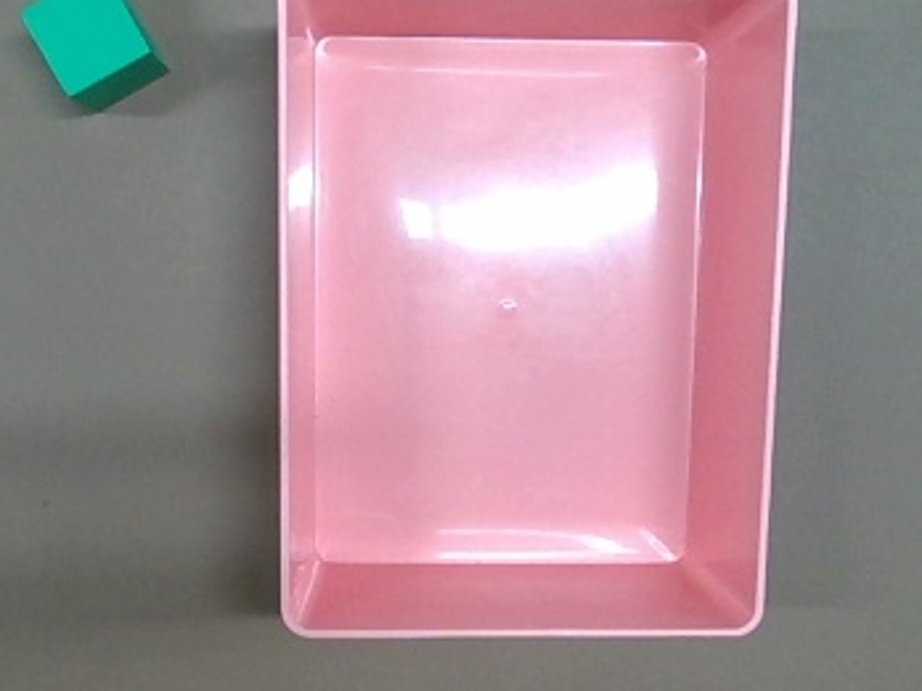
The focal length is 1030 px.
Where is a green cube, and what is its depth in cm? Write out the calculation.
Pixel: (86, 27)
Edges: (51, 66), (136, 17)
Size in the image = √((136 - 51)² + (66 - 17)²) = 98 px
Actual size ≈ 4.9 cm
Distance from the camera = focal length × actual size / size in the image = 1030 × 4.9 / 98 = 51.5 cm
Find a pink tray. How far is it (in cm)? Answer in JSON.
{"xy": [539, 154], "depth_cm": 57.0}
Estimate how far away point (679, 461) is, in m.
0.595
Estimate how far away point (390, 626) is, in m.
0.509
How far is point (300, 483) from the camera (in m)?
0.545
